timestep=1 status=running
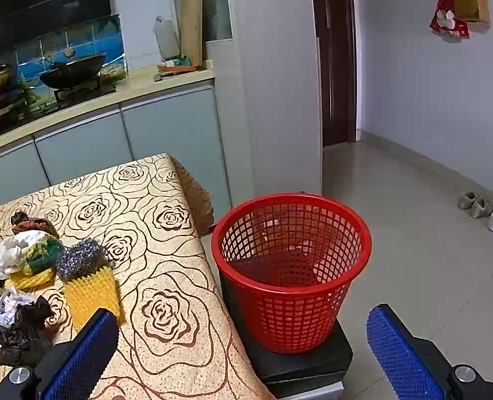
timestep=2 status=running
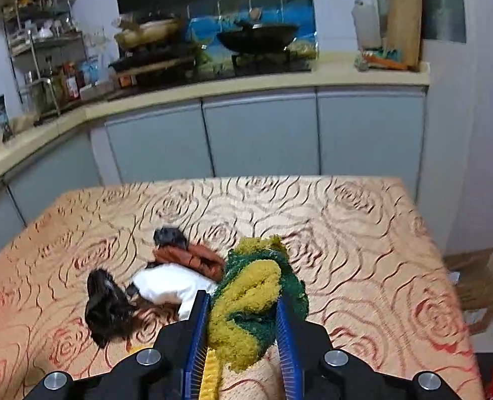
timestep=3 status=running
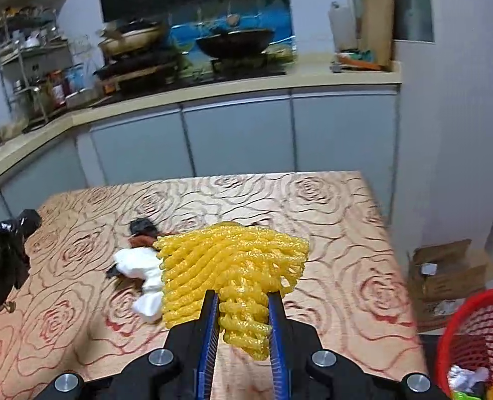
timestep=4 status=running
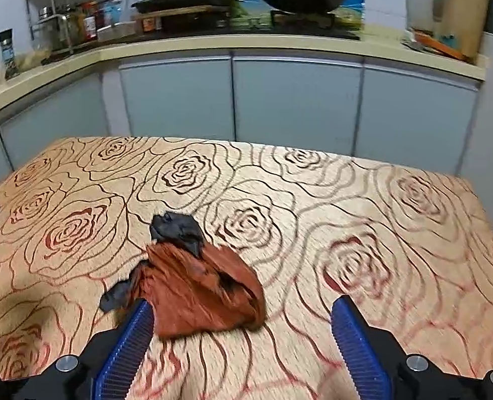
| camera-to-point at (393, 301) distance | 0.19 m |
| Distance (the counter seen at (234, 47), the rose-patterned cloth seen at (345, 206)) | 0.67 m |
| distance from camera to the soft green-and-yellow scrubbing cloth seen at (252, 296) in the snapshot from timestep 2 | 0.11 m |
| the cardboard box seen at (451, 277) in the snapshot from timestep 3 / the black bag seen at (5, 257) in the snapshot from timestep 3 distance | 1.08 m |
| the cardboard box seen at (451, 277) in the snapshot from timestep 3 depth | 0.81 m |
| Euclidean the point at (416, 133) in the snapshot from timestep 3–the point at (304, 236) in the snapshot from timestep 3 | 0.73 m |
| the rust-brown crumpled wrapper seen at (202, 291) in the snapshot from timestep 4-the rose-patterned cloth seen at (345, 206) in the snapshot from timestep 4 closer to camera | The rust-brown crumpled wrapper |
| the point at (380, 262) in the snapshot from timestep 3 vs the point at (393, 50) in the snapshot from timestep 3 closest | The point at (380, 262) in the snapshot from timestep 3 |
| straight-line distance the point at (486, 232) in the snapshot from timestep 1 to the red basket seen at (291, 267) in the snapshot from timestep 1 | 1.44 m |
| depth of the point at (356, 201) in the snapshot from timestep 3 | 0.42 m |
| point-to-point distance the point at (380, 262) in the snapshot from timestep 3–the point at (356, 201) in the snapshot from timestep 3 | 0.13 m |
